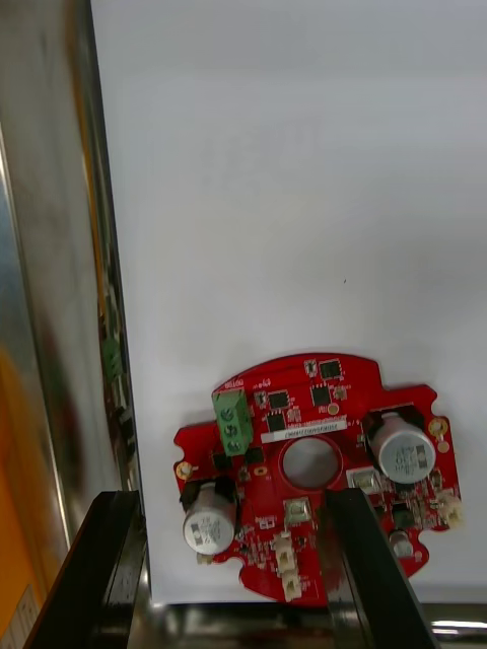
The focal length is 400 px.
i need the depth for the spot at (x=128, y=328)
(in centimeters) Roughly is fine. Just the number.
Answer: 13
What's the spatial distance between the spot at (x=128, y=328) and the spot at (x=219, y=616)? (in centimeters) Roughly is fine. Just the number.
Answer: 12
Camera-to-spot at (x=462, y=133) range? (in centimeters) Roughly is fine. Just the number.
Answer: 11
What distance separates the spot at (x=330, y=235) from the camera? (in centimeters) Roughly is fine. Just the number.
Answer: 12
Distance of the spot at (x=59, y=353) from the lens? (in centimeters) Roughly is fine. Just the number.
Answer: 11
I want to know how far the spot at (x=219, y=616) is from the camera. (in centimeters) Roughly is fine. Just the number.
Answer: 16
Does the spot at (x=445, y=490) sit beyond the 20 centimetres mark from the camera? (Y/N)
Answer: N.
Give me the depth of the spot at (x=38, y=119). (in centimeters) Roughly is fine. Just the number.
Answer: 9
